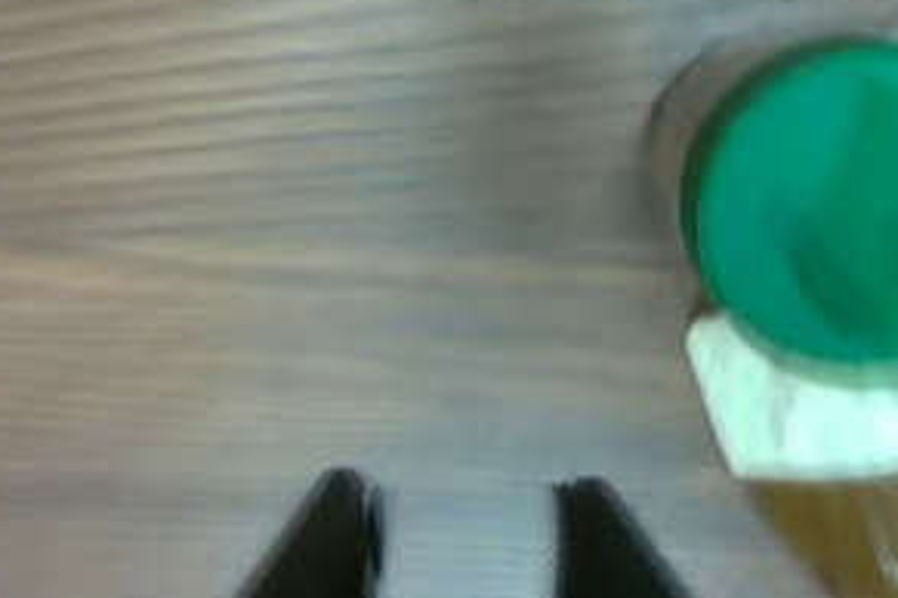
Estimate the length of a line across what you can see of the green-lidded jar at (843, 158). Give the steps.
Real size: about 6.6 cm
Edges: (843, 41), (843, 365)
Size in the image = 365 - 41 = 324 px
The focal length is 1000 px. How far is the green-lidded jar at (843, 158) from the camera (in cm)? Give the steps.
Depth = focal length * real size / size in the image = 1000 * 6.6 / 324 = 20.4 cm
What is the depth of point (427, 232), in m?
0.293
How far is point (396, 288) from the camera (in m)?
0.295
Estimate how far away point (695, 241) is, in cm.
20.5
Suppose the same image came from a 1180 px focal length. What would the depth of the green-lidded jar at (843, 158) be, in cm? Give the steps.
Depth = focal length * real size / size in the image = 1180 * 6.6 / 324 = 24.0 cm
